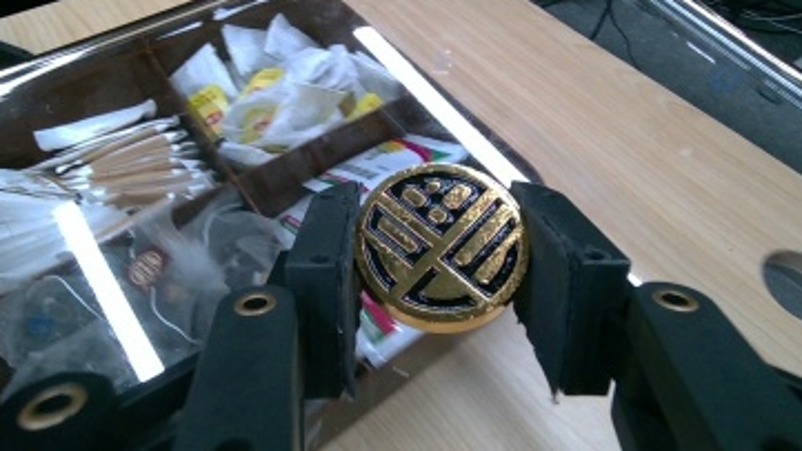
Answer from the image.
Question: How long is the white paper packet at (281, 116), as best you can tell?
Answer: Approx. 6.6 centimeters.

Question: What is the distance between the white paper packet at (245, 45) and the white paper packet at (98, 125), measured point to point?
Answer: Approx. 10.4 centimeters.

